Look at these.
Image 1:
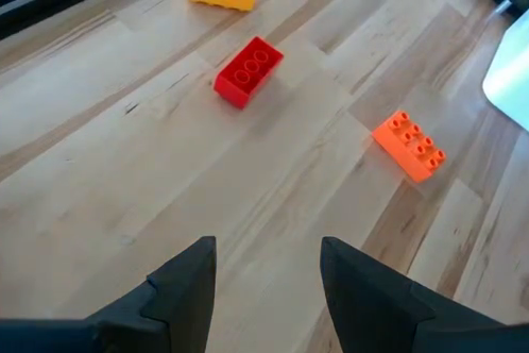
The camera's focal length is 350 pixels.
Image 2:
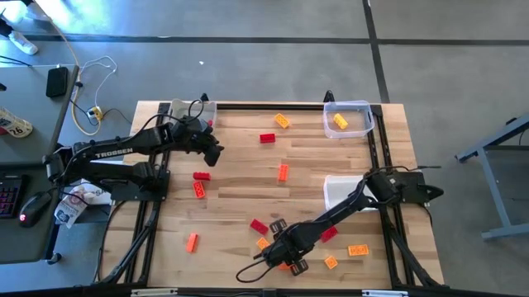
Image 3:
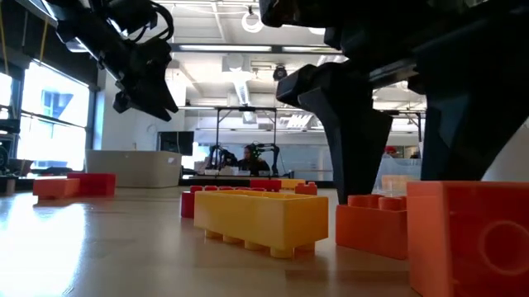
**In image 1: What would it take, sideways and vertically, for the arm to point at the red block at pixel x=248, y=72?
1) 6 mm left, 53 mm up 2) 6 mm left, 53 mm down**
1

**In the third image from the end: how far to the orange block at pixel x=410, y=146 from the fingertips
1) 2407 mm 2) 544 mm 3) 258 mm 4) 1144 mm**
3

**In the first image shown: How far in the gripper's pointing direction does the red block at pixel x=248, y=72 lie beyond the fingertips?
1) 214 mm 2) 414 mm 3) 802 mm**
1

